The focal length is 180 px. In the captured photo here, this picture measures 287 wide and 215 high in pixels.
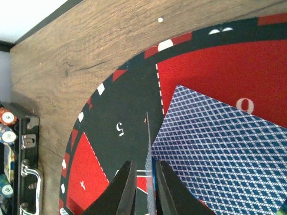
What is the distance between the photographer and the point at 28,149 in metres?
0.345

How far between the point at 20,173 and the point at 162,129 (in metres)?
0.348

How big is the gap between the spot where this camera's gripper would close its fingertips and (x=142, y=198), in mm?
83

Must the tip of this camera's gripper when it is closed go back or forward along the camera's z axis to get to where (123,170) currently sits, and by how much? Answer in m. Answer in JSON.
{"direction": "back", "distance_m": 0.017}

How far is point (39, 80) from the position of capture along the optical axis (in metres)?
0.350

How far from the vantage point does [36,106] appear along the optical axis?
1.201 feet

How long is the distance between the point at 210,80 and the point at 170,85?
1.26 inches

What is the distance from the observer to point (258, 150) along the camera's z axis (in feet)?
0.301

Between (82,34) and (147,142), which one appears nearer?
(147,142)

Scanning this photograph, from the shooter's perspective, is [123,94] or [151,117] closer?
[151,117]

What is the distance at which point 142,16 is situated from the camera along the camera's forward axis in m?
0.160

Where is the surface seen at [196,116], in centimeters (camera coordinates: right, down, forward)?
(3.7, 0.6, 11.8)

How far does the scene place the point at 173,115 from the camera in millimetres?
132

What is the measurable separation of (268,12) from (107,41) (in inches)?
5.90

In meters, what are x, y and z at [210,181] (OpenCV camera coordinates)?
(0.042, 0.046, 0.108)

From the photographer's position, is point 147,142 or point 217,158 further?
point 147,142

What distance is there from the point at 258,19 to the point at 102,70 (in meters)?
0.153

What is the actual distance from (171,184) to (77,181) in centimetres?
22.0

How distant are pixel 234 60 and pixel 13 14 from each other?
0.395 meters

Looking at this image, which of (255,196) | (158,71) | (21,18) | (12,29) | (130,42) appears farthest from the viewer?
(12,29)

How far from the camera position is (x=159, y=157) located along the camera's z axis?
0.138 metres

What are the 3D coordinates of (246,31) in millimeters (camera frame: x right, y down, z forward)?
(61, -45, 102)

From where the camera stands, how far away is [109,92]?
0.192 m

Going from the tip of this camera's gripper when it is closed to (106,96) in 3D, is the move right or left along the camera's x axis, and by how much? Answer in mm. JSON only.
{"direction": "left", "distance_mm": 42}

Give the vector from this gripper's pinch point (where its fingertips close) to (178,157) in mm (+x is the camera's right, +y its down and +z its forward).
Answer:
(24, 2, 31)

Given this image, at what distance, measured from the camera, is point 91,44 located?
0.718 ft

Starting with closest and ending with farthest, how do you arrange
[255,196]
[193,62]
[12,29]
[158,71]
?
1. [255,196]
2. [193,62]
3. [158,71]
4. [12,29]
